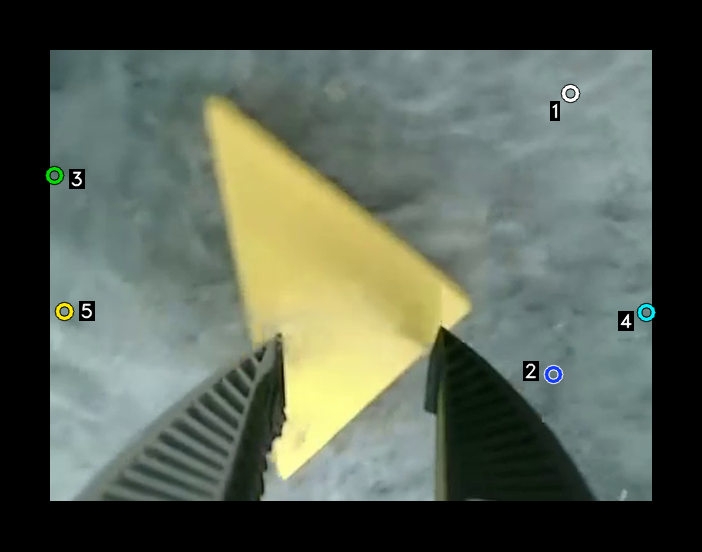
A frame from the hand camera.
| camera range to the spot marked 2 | 15.2 centimetres |
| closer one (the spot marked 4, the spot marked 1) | The spot marked 1 |
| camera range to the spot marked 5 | 13.1 centimetres |
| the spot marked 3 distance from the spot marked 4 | 14.3 centimetres |
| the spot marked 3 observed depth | 11.7 centimetres |
